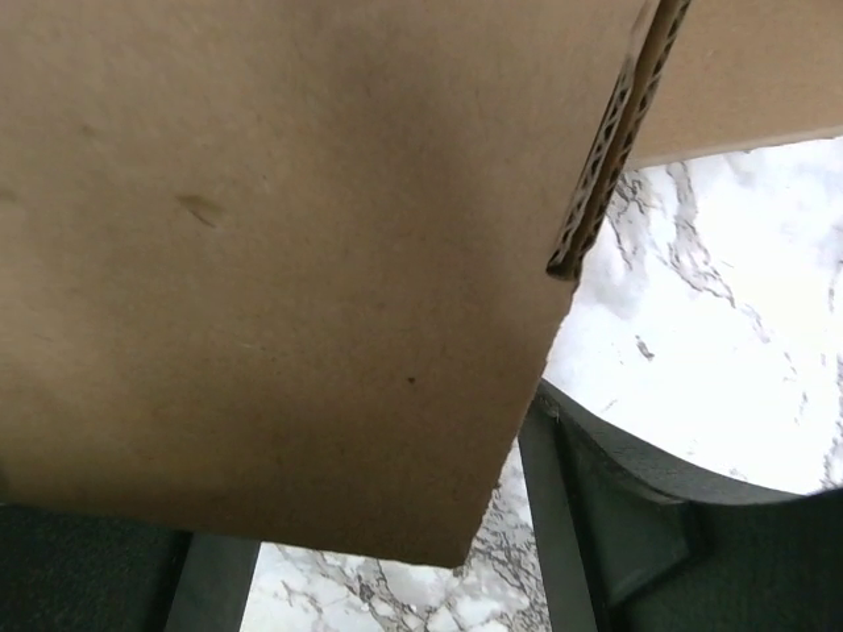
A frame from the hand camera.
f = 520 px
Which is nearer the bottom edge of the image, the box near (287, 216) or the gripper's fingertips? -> the gripper's fingertips
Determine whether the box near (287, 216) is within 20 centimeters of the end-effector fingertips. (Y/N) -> Y
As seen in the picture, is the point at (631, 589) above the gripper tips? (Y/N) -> N
